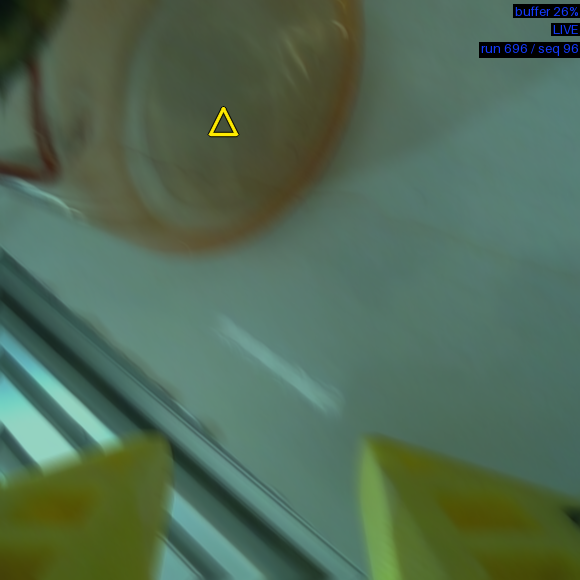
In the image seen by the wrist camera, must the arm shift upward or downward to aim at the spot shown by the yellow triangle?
up

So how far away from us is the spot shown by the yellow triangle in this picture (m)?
0.146 metres

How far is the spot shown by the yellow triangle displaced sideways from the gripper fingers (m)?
left: 0.013 metres

